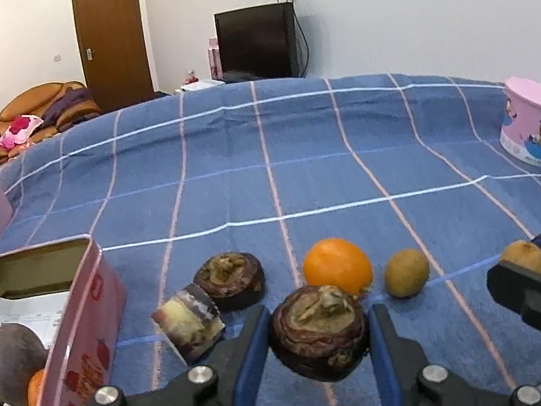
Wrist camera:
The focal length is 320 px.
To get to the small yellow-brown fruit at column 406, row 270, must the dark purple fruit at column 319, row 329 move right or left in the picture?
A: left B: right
B
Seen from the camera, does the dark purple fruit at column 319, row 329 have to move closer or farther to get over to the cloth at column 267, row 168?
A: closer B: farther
B
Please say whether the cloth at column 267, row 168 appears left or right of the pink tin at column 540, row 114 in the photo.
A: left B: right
A
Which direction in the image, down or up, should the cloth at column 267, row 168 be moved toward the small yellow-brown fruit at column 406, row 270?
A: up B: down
B
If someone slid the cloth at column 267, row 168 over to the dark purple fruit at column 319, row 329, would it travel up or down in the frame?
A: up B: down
B
